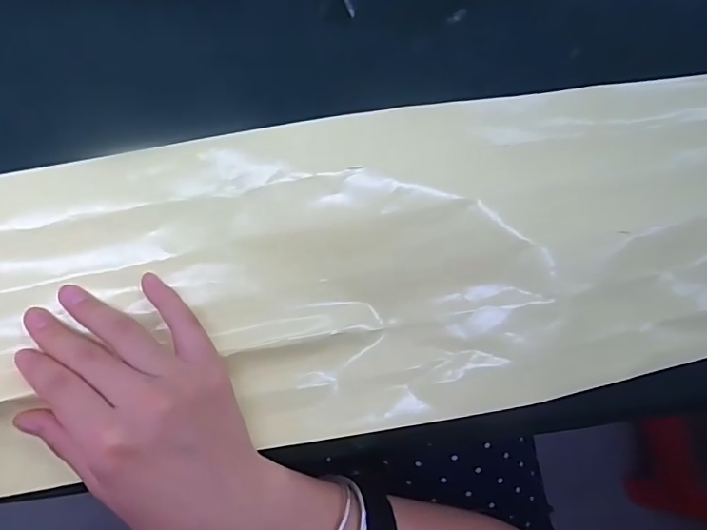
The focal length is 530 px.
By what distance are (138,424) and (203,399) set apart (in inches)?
1.27

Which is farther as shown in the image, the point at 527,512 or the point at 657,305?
the point at 527,512

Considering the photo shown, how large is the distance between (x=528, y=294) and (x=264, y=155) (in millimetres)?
155

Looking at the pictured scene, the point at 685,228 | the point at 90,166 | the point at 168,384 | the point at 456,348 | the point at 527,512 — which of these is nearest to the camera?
the point at 168,384

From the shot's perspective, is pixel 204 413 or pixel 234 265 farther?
pixel 234 265

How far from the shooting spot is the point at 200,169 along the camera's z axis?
0.26m

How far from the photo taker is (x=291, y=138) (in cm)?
26.9

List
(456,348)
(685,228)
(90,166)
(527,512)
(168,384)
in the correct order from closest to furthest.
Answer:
1. (168,384)
2. (90,166)
3. (456,348)
4. (685,228)
5. (527,512)

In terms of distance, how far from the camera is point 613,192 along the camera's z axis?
31.7 cm

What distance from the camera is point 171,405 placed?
21.3cm

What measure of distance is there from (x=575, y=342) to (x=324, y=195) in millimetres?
157

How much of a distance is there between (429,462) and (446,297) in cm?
15.4

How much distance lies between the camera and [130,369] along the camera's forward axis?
0.728ft

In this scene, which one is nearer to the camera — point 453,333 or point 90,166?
point 90,166

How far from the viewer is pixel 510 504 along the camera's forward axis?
0.40m

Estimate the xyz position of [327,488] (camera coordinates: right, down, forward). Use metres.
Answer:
(-0.013, 0.114, 0.265)

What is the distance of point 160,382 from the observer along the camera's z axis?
0.721 feet

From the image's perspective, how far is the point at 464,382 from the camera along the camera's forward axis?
0.927 feet

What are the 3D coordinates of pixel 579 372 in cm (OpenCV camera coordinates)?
(12.2, 5.9, 30.1)

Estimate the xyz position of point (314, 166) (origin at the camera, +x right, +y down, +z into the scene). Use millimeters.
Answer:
(-20, -50, 272)

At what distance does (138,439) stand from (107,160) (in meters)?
0.14

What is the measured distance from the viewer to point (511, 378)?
0.927ft

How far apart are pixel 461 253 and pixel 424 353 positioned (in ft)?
0.18
